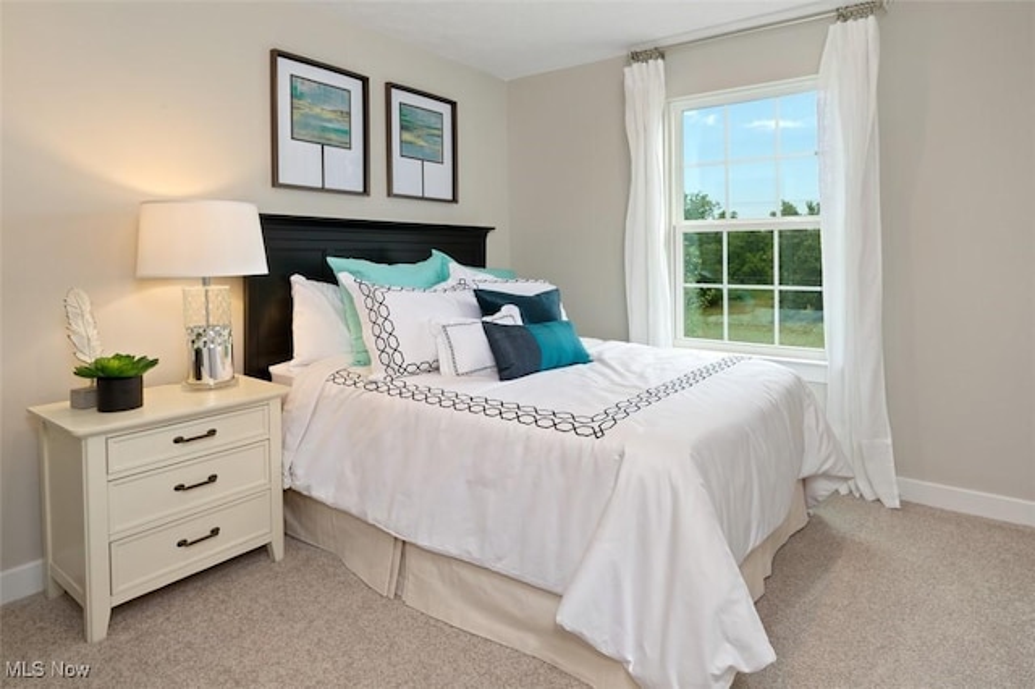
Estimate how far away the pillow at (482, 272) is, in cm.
333.1
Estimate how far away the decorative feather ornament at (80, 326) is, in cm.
224.4
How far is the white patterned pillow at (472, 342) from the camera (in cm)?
260.5
